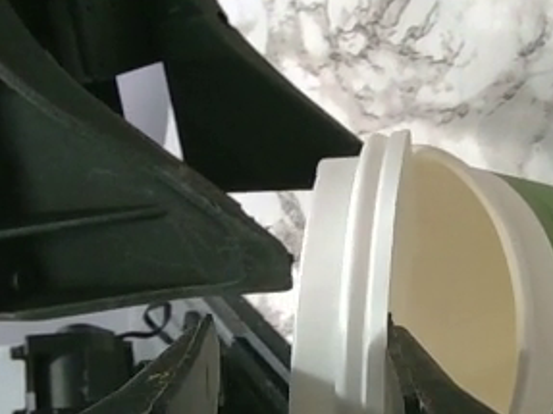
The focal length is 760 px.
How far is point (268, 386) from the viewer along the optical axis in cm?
50.1

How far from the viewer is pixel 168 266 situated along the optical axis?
196 millimetres

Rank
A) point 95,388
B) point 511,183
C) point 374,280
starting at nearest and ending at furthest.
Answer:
1. point 374,280
2. point 511,183
3. point 95,388

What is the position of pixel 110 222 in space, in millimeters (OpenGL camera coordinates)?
(-42, -4, -196)

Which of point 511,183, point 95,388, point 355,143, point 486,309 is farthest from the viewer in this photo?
point 95,388

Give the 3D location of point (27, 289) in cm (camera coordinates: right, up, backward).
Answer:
(-6.6, -2.2, -20.4)

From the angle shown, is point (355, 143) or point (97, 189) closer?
point (97, 189)

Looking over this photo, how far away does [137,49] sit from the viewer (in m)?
0.277

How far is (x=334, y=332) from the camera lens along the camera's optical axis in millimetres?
137

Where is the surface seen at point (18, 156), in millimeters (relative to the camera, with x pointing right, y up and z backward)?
(-66, 13, -198)

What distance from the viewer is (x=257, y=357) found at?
0.527m

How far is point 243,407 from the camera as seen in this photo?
533 mm

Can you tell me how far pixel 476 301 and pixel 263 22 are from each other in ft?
1.413

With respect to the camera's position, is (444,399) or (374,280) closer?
(444,399)

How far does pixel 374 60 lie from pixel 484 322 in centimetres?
27.5

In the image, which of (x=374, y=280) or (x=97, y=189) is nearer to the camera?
(x=374, y=280)

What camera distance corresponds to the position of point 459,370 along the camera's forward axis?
16.6cm

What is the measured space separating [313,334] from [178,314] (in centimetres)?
50.7

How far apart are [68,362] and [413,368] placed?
1.412 feet

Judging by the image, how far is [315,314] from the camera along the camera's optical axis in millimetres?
138

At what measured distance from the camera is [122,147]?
0.188 m

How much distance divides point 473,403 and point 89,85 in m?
0.200

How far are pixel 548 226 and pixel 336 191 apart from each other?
0.055 m
